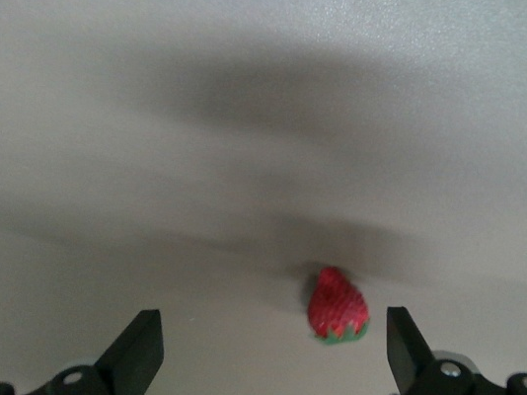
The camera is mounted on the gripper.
Query: For a two-finger grasp, how wide is the red strawberry? Round it.
Result: I'd say 3 centimeters.
Query: Work out how far the red strawberry is from the camera's viewpoint. Round it.
Result: The depth is 19 centimeters.
